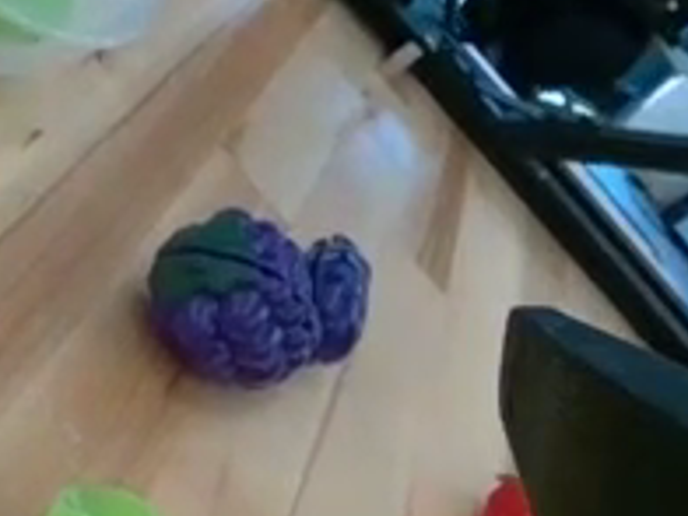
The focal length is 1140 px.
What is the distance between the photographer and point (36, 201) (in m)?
0.336

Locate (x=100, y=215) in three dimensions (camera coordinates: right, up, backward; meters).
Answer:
(-0.079, 0.013, -0.359)

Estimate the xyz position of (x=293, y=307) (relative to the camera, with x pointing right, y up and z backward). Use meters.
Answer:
(-0.017, -0.015, -0.349)

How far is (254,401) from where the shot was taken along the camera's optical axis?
37.4 cm

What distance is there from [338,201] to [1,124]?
210mm

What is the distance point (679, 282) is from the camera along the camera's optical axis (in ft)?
3.062

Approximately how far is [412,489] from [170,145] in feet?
0.498

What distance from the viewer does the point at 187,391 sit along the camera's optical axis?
0.348m

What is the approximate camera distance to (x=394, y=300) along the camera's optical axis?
51.6cm

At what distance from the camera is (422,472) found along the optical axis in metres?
0.445

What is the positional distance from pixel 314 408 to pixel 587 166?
50.2 cm

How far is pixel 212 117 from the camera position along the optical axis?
1.531 feet

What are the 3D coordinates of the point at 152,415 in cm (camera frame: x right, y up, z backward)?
(-5.6, -4.5, -32.6)

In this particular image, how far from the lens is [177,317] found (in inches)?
13.28

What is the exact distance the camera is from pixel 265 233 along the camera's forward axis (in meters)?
0.348
